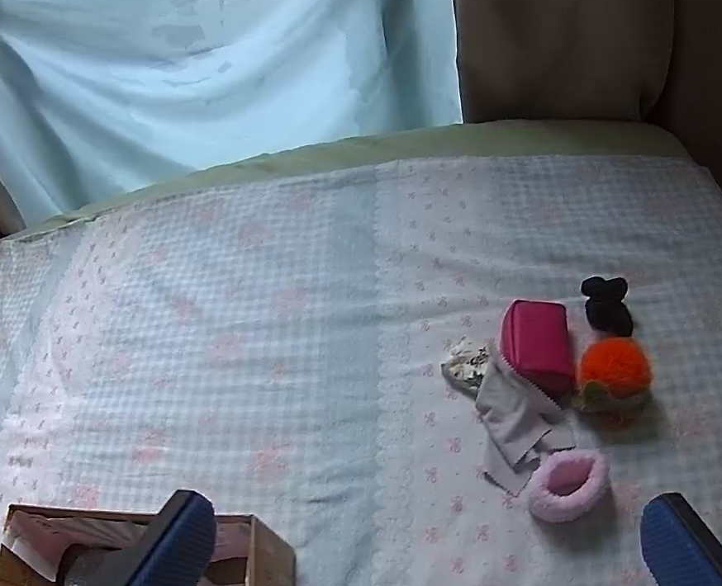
Operator: So which is further, pixel (578, 359) or pixel (51, 260)?
Robot: pixel (51, 260)
Operator: Say the depth of pixel (472, 549).
Robot: ~39.4 cm
Operator: How far is pixel (109, 433) from where the picture was taken?
Robot: ~56.6 cm
